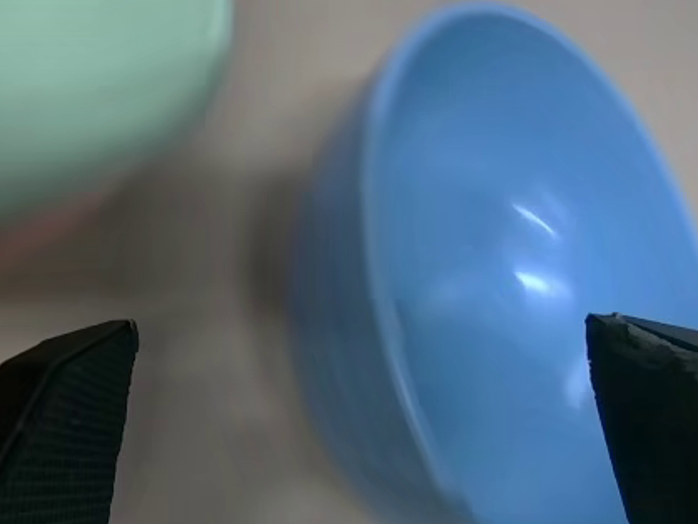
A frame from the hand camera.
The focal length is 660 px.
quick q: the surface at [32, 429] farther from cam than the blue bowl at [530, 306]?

No.

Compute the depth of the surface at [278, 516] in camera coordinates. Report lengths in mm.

145

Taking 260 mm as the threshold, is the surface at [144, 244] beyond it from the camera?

No.

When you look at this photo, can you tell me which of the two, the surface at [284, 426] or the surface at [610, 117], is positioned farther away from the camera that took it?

surface at [610, 117]

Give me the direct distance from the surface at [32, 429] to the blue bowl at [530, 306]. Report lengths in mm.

177

